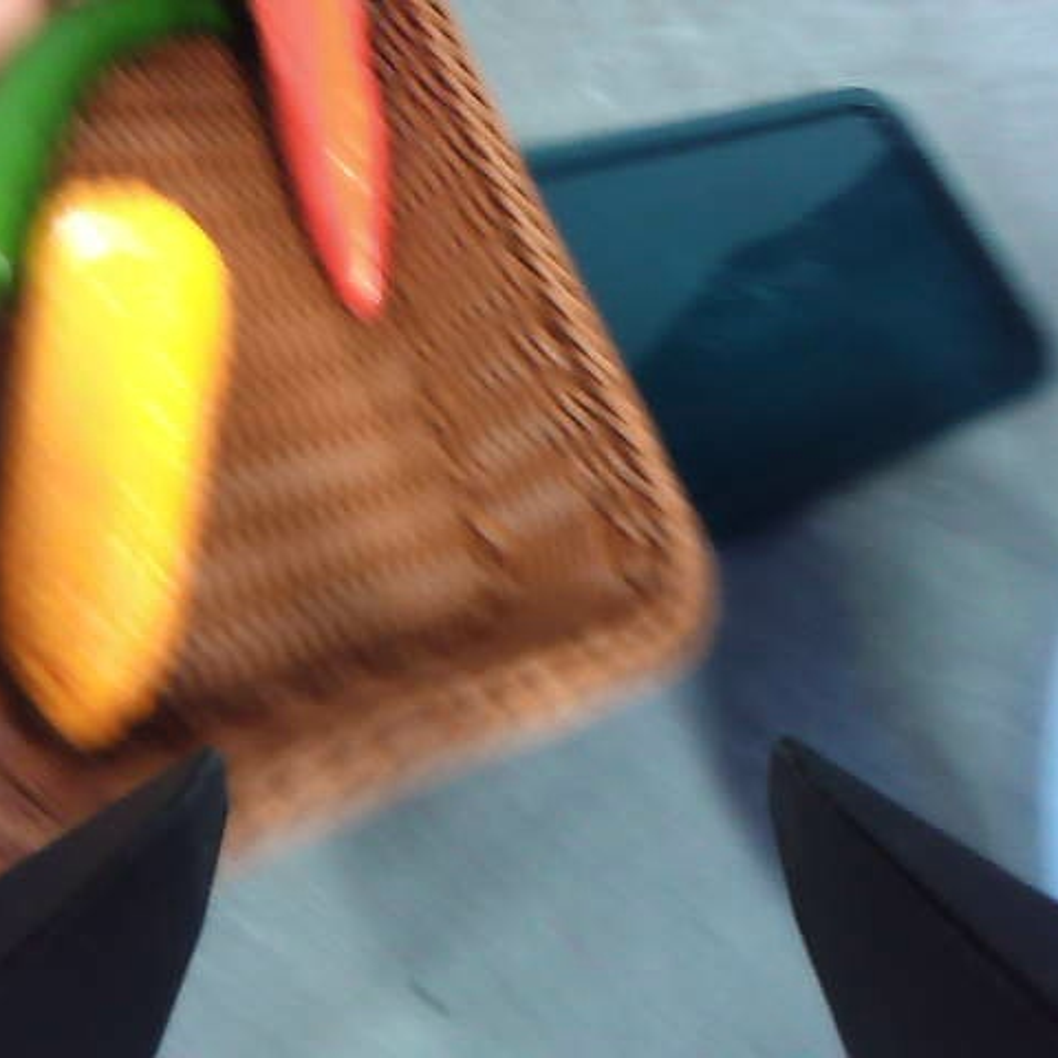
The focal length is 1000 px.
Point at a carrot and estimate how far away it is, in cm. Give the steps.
Pixel: (327, 135)
Endpoints: (286, 164), (392, 145)
Span in pixels = sqrt((392 - 286)^2 + (164 - 145)^2) = 108 px
True span ≈ 3.5 cm
Distance = focal length * true span / span in pixels = 1000 * 3.5 / 108 = 32.4 cm
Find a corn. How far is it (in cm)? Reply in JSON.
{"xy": [111, 441], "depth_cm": 23.7}
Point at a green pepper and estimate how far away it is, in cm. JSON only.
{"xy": [1, 166], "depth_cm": 27.0}
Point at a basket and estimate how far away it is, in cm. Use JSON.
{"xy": [527, 552], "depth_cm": 30.1}
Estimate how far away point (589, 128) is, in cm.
41.3
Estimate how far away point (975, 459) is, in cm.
41.8
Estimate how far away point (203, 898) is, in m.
0.114
